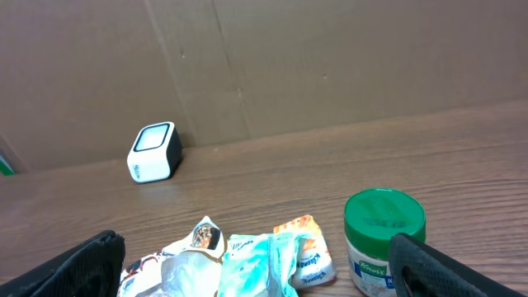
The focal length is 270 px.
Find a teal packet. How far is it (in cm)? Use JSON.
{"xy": [259, 266], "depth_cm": 22.3}
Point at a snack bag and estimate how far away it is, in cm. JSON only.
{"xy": [316, 271], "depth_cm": 26.4}
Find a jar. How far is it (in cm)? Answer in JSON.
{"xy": [384, 213], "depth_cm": 22.8}
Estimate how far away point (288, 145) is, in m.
0.576
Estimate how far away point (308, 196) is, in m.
0.405
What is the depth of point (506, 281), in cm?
23.5
